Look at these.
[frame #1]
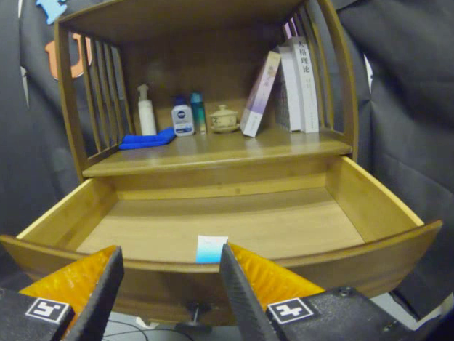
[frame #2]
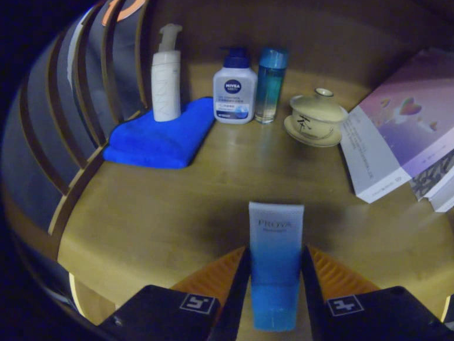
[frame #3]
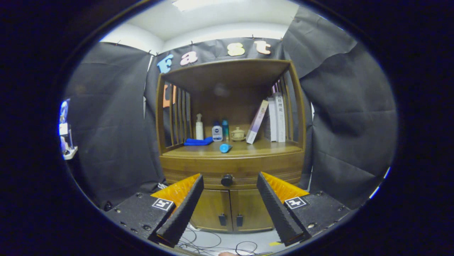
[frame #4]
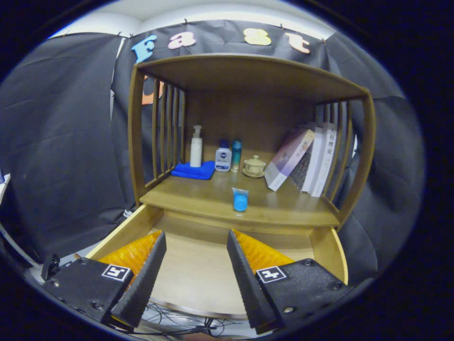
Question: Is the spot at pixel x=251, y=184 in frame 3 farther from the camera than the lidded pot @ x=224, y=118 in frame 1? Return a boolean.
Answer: False

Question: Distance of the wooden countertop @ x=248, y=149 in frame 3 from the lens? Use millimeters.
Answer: Approximately 431 mm

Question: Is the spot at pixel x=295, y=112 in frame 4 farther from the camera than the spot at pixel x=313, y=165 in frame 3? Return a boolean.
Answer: False

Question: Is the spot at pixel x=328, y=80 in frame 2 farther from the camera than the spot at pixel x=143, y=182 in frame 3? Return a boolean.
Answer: False

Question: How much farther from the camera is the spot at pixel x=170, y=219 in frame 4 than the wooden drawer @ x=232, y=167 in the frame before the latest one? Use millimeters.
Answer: 89 mm

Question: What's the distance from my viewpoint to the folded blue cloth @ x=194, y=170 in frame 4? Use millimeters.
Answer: Approximately 514 mm

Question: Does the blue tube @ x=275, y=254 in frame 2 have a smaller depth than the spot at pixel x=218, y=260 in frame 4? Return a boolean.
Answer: True

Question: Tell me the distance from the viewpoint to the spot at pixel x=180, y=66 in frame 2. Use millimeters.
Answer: Approximately 254 mm

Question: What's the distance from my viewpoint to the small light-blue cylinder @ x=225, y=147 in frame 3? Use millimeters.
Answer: Approximately 394 mm

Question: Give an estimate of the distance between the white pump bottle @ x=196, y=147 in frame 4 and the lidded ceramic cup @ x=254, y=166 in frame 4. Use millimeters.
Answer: Approximately 232 mm

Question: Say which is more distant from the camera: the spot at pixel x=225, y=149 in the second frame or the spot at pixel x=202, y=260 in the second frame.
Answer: The spot at pixel x=225, y=149 in the second frame

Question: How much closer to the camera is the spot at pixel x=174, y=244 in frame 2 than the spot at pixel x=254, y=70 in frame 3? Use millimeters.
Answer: 284 mm

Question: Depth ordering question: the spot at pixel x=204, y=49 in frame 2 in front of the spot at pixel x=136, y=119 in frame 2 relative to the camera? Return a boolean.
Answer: True

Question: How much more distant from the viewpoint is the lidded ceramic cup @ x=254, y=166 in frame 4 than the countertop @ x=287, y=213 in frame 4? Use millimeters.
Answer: Approximately 195 mm

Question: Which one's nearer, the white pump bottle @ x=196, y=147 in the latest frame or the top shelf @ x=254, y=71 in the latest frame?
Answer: The top shelf

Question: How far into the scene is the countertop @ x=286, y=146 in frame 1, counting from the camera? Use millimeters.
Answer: Approximately 446 mm

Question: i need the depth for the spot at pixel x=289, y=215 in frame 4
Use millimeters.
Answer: Approximately 340 mm

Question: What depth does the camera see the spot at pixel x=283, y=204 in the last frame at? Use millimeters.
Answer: Approximately 386 mm

